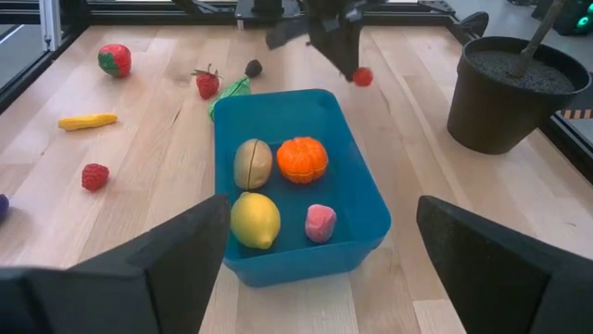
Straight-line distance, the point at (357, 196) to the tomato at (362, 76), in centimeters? 21.3 cm
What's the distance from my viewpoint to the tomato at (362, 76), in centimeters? 42.1 cm
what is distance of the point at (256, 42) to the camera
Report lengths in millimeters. 556 mm
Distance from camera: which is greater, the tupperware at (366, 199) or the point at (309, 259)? The tupperware at (366, 199)
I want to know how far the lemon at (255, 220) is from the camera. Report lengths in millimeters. 248 mm
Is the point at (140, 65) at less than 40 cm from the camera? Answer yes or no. No
